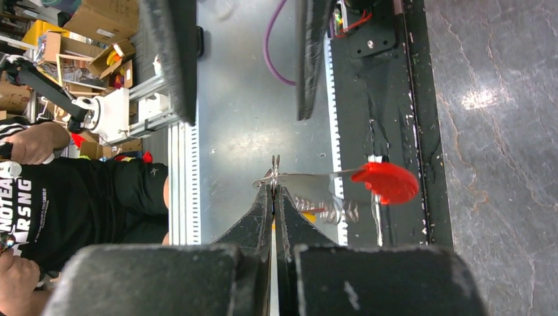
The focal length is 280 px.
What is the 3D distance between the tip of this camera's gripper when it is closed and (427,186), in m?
0.31

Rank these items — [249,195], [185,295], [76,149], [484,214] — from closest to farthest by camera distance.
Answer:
1. [185,295]
2. [484,214]
3. [249,195]
4. [76,149]

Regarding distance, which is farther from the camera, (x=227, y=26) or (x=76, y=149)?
(x=76, y=149)

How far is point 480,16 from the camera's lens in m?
0.36

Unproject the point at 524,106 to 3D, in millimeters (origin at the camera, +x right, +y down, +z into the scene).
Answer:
(286, -60, 325)

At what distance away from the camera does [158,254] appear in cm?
3.3

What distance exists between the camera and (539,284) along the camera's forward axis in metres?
0.31

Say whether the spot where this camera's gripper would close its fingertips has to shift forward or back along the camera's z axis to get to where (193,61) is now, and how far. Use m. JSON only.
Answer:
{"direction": "back", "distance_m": 0.040}

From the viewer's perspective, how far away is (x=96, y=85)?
255.9 centimetres

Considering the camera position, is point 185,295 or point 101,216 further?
point 101,216

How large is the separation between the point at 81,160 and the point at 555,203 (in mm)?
1139

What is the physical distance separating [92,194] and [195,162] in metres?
0.43

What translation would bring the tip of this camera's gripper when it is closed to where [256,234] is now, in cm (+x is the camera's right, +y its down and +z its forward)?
(-0.4, 0.5, -6.4)

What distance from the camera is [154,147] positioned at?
2277mm

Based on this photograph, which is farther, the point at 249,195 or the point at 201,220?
the point at 201,220

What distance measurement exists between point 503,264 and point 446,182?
10.9cm

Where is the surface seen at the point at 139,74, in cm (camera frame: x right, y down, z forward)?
(-119.1, -72.4, 243.4)

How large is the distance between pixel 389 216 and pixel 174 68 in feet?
1.25

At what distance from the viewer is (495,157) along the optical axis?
1.108ft

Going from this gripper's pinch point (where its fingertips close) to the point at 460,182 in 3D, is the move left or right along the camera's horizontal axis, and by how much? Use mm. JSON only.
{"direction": "right", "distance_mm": 234}

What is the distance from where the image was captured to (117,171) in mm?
921

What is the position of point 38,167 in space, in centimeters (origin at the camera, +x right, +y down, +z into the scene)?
(-72.3, 2.7, 84.8)

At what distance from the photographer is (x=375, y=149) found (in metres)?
0.42

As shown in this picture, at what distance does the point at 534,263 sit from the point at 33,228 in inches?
43.06

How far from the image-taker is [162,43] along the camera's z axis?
90 millimetres

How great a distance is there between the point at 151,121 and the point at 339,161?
538 millimetres

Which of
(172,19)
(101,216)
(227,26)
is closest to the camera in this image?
(172,19)
